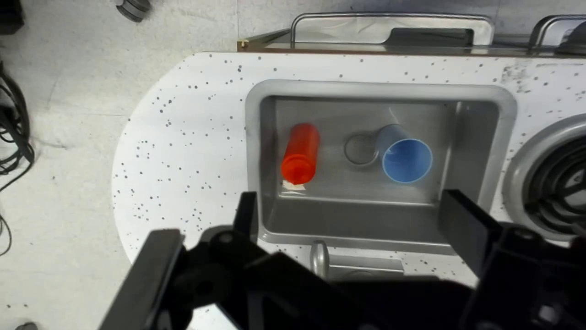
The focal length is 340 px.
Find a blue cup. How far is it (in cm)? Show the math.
Pixel: (405, 155)
Opposite edges: (386, 174), (413, 138)
Apparent size = sqrt((413 - 386)^2 + (174 - 138)^2) = 45 px
Actual size: about 4.3 cm
Distance from the camera = focal length * actual size / apparent size = 340 * 4.3 / 45 = 32.5 cm
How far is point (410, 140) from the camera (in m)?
0.326
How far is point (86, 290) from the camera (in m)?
1.221
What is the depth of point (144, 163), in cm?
36.5
